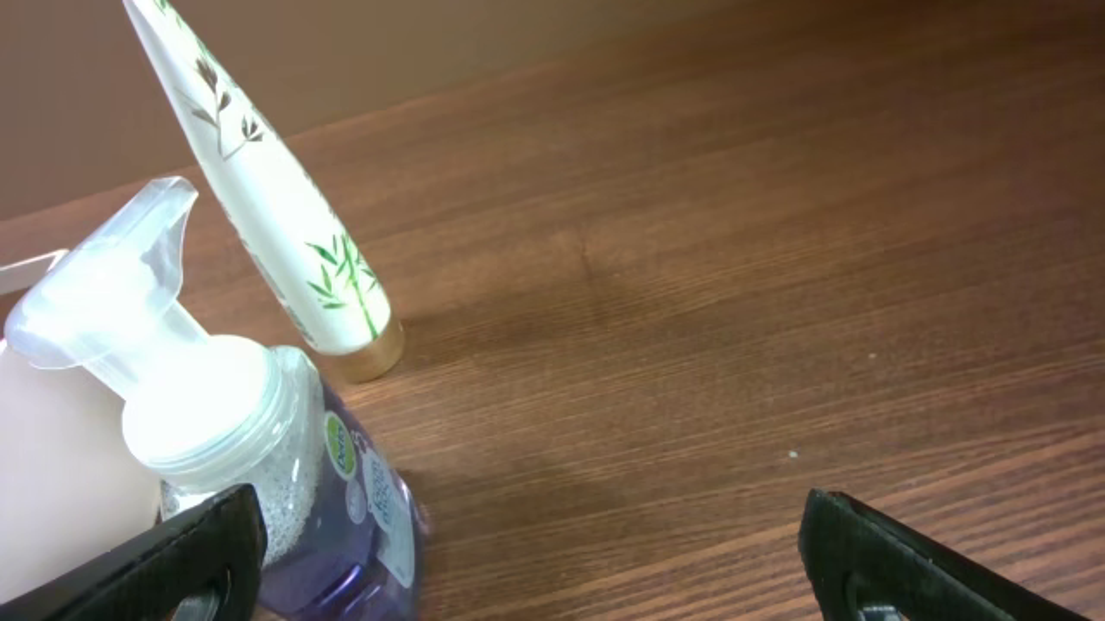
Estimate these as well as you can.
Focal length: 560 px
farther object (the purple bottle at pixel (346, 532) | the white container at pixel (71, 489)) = The white container.
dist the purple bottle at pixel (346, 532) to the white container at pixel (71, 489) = 16.1 centimeters.
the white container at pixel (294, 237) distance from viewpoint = 23.9 centimeters.
